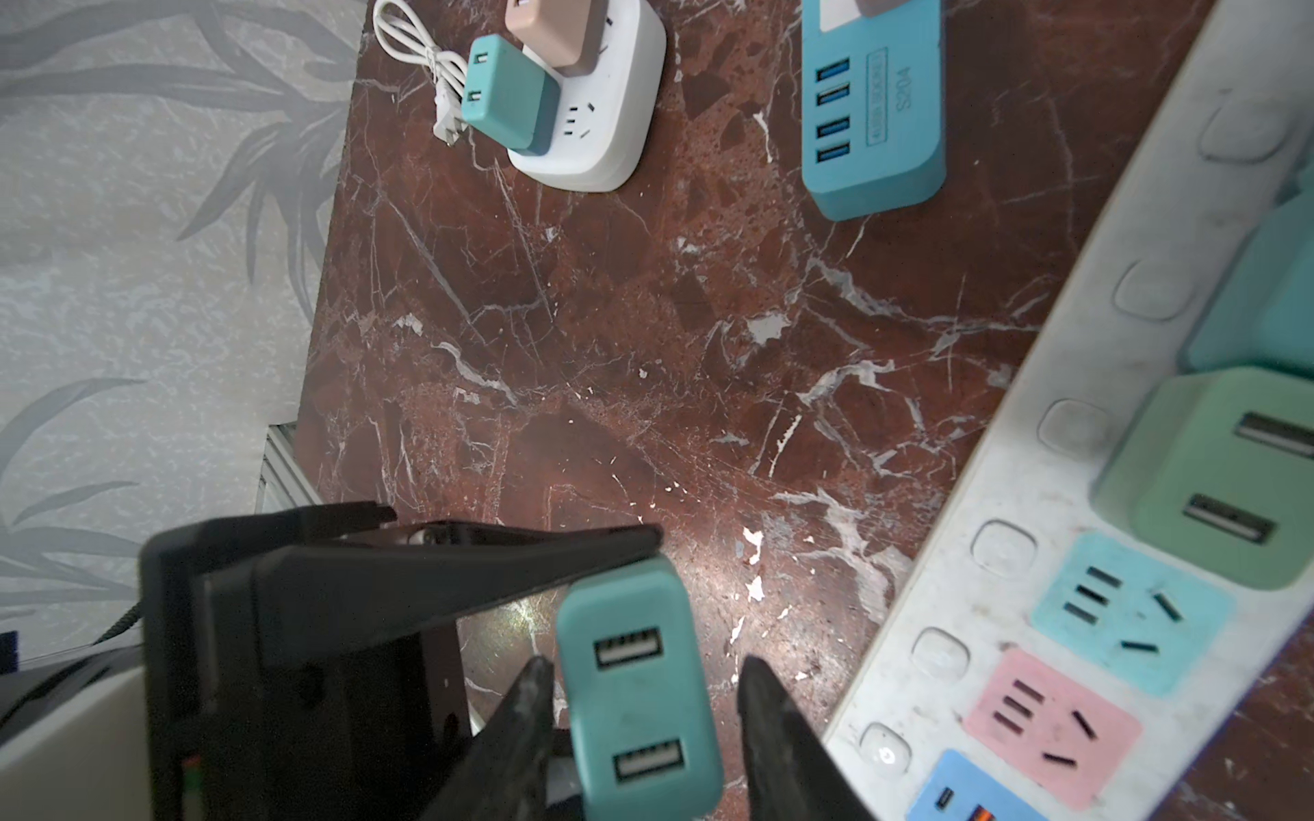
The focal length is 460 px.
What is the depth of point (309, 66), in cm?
54.0
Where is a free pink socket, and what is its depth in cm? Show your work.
Position in the image: (1052, 726)
Opposite edges: (1021, 771), (1079, 683)
Size in pixels = √((1079 - 1021)² + (771 - 683)²) = 105 px
Physical size ≈ 3.4 cm
Depth = focal length · physical size / size in pixels = 460 · 3.4 / 105 = 14.9 cm
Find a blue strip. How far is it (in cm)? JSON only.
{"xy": [874, 128], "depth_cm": 17.9}
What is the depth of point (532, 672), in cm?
8.8
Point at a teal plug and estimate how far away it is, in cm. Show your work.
Position in the image: (640, 696)
Opposite edges: (568, 710), (704, 682)
Size in pixels = √((704 - 568)² + (710 - 682)²) = 139 px
Physical size ≈ 2.5 cm
Depth = focal length · physical size / size in pixels = 460 · 2.5 / 139 = 8.3 cm
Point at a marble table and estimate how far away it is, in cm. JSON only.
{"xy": [640, 320], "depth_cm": 28.0}
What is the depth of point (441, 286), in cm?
40.6
